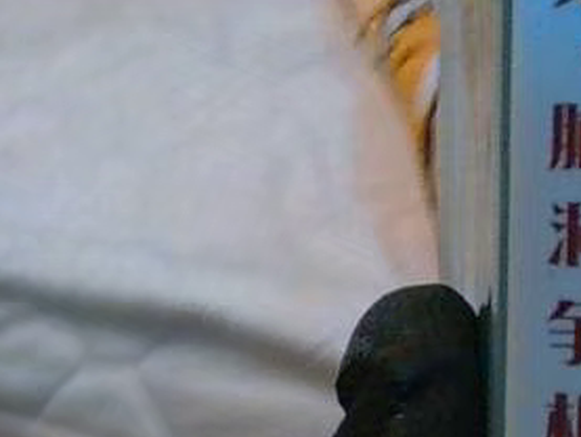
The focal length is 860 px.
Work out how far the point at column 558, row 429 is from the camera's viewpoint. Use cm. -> roughly 5.5 cm
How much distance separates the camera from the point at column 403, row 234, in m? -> roughly 0.416 m
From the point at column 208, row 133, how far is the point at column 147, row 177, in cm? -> roughly 4.9 cm
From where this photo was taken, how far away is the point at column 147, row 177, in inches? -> roughly 21.2 in
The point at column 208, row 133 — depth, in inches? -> roughly 22.0 in
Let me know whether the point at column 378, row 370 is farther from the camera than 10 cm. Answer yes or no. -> no
